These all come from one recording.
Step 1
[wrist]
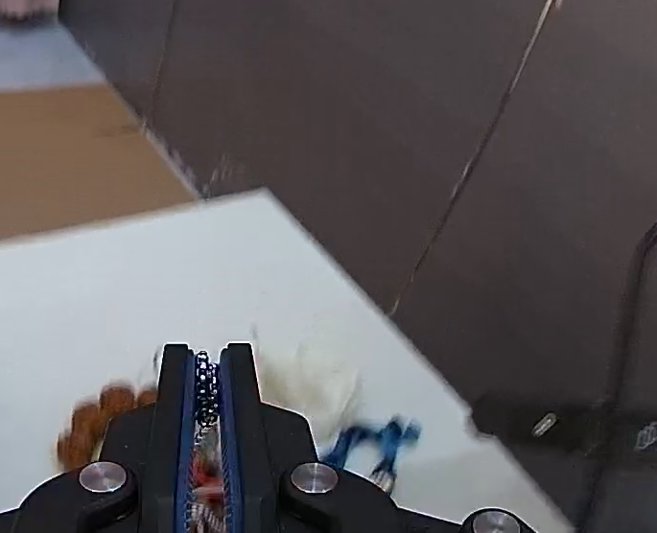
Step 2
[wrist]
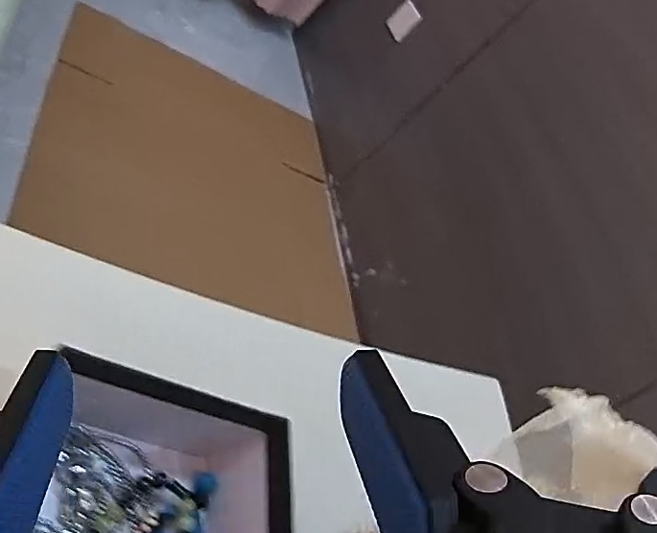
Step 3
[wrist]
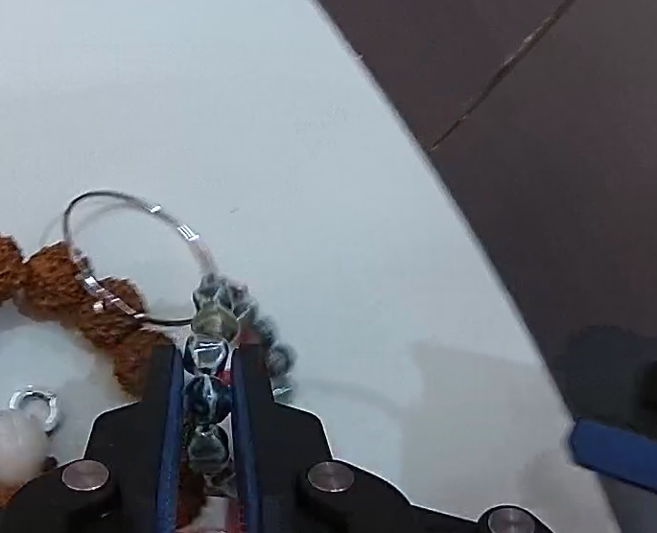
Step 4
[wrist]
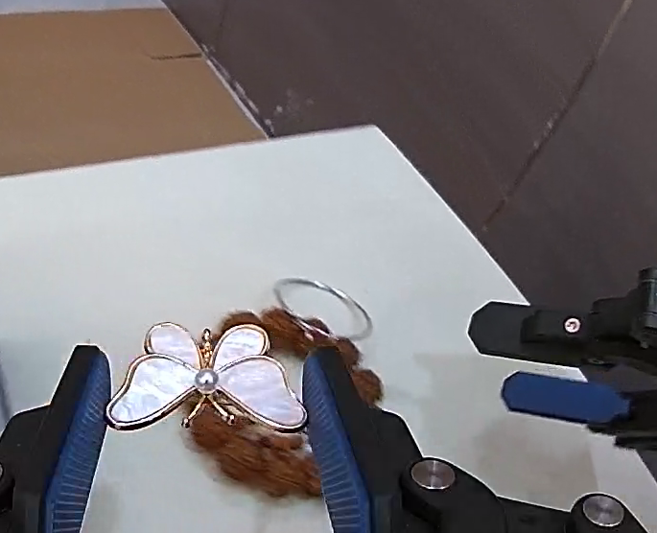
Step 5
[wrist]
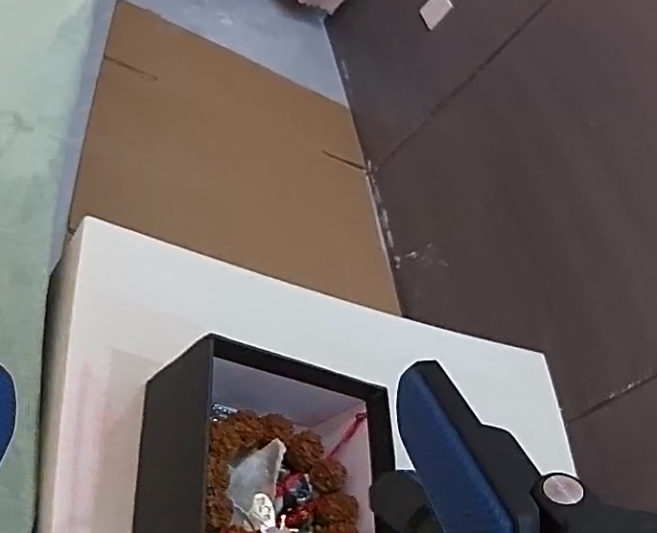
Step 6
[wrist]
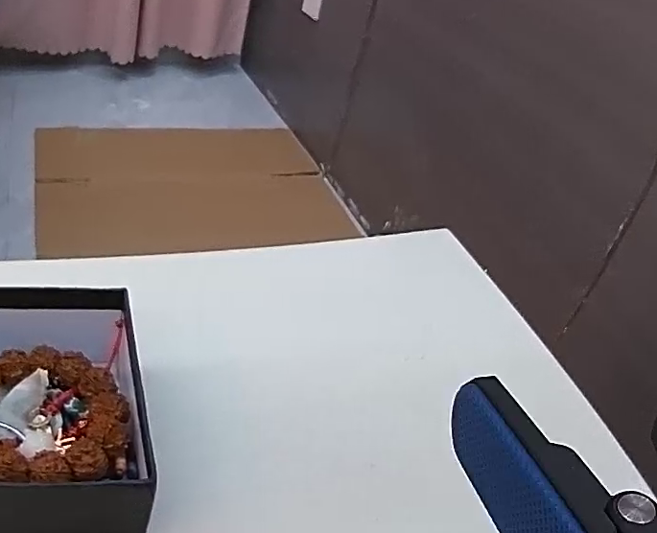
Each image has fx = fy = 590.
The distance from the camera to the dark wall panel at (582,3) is 70.7 centimetres.
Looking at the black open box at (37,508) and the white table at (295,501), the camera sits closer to the black open box.
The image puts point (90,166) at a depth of 119.7 centimetres.
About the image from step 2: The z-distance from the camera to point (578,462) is 14.8 centimetres.
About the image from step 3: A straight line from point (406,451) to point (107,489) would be 12.7 centimetres long.
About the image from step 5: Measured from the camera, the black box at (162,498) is 21.0 centimetres away.
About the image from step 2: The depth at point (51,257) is 26.1 centimetres.
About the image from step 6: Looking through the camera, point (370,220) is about 123.9 centimetres away.
